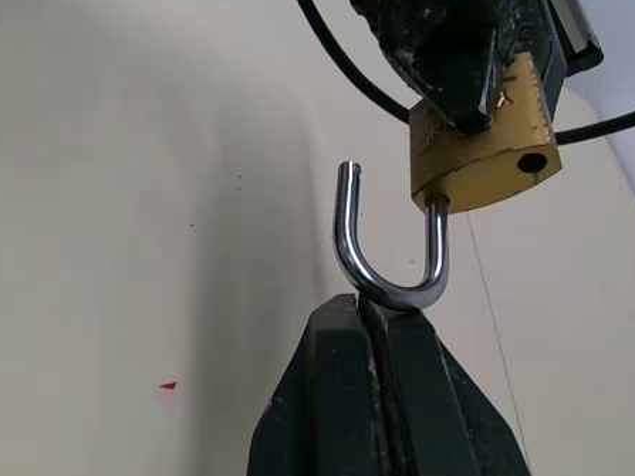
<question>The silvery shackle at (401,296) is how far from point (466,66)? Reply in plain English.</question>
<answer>That's roughly 4 centimeters.</answer>
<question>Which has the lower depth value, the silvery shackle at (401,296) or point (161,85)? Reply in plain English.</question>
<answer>The silvery shackle at (401,296) is closer.</answer>
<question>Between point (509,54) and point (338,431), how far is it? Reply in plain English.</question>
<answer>That's roughly 7 centimeters.</answer>
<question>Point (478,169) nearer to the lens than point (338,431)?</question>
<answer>no</answer>
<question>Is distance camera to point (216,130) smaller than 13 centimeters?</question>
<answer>no</answer>
